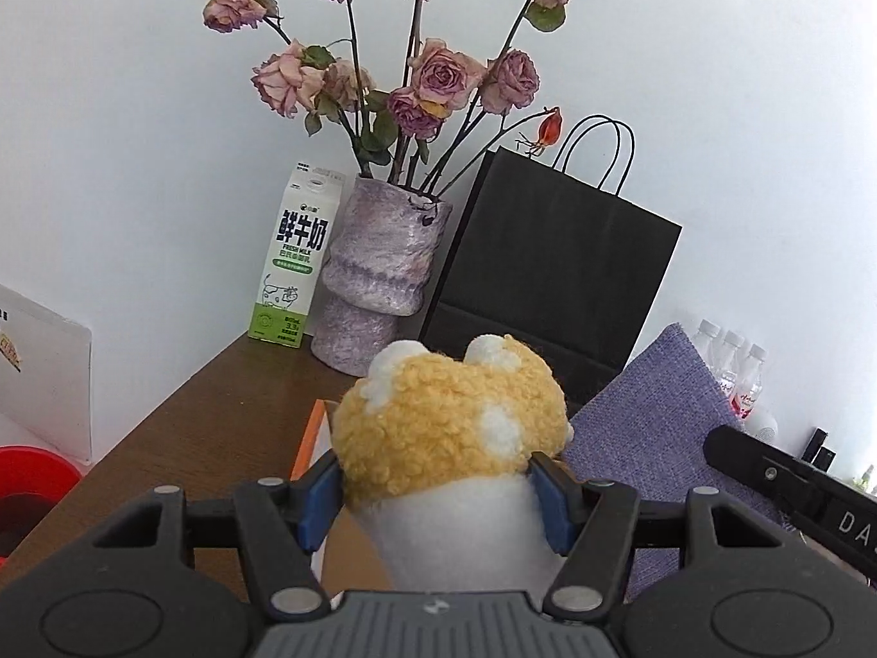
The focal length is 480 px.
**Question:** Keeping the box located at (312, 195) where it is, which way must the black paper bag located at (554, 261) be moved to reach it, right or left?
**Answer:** left

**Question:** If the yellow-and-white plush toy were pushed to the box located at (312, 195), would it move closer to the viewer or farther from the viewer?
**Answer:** farther

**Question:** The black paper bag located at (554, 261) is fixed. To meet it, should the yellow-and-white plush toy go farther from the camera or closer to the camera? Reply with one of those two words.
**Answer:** farther

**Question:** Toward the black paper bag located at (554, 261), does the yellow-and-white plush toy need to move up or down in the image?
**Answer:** up

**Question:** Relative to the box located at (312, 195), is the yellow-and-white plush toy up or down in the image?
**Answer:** down

